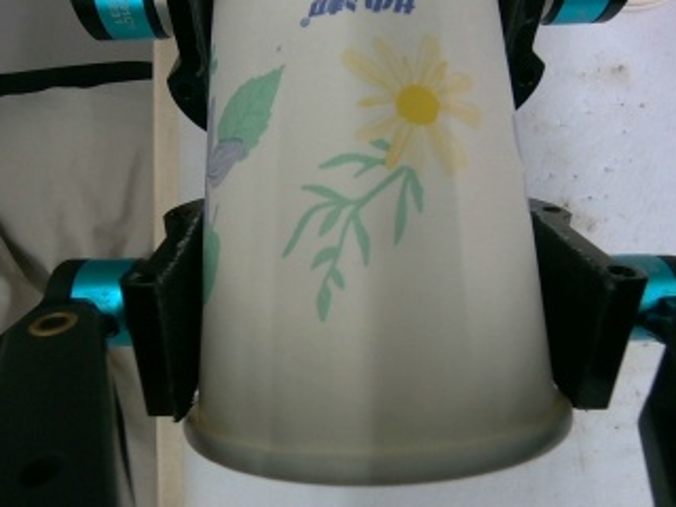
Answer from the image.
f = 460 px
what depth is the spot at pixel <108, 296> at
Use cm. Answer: 7.1
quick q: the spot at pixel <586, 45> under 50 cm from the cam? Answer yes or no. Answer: yes
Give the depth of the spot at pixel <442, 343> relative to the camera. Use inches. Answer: 2.4
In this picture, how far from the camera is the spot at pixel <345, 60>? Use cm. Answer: 6.9
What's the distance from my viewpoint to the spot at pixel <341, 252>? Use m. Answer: 0.062
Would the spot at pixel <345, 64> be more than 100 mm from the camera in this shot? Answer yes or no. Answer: no
